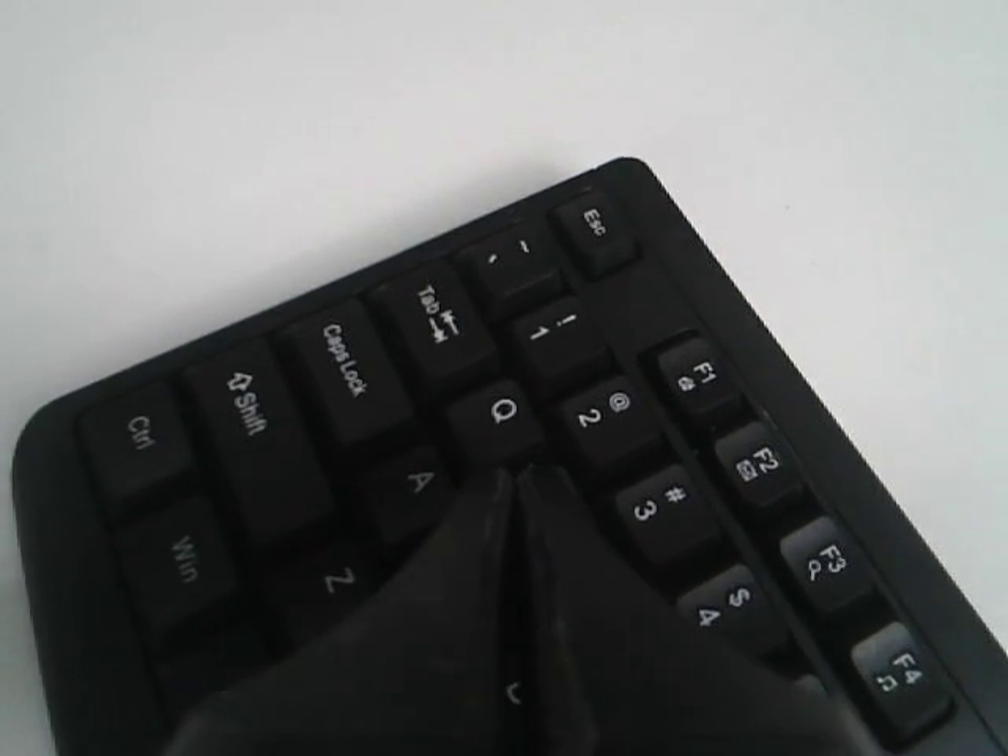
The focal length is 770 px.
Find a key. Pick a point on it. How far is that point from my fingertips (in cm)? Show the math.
Where the fingertips would meet: pixel (513, 564), depth ≈ 12.0 cm
Key: pixel (274, 476), depth ≈ 13.6 cm
Ahead = object depth − fingertip depth = 13.6 − 12.0 = 1.6 cm
Right of the fingertips ≈ -4.2 cm
Down from the fingertips ≈ -1.1 cm
Distance = √(ahead² + right² + down²) = √(1.6² + (-4.2)² + (-1.1)²) = 4.6 cm
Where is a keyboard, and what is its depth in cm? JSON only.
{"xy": [226, 495], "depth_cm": 13.6}
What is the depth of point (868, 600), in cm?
12.9
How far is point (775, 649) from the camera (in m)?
0.126
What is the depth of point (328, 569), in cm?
13.0
